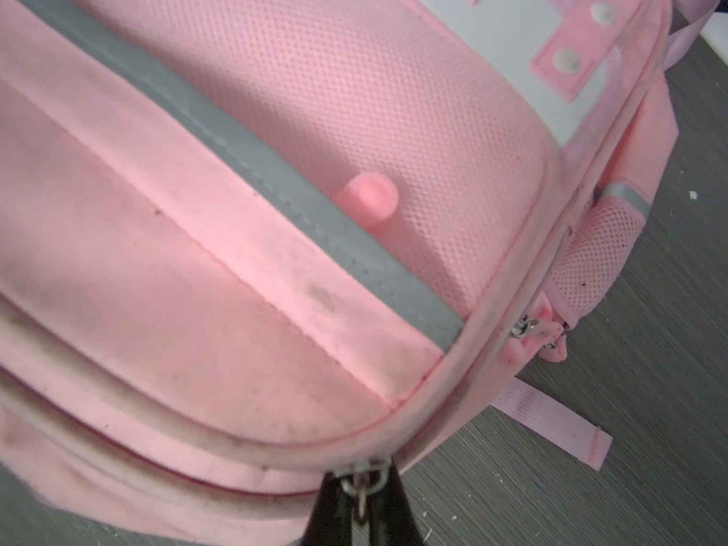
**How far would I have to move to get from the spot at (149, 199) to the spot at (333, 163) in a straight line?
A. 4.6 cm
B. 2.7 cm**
A

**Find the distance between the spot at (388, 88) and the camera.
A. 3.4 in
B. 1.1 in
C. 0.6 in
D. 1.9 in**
A

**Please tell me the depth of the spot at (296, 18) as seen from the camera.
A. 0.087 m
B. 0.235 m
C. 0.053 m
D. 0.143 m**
A

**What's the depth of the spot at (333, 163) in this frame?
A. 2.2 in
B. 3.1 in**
B

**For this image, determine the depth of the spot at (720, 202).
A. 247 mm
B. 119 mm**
A

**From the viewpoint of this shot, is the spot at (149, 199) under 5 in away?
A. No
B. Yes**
B

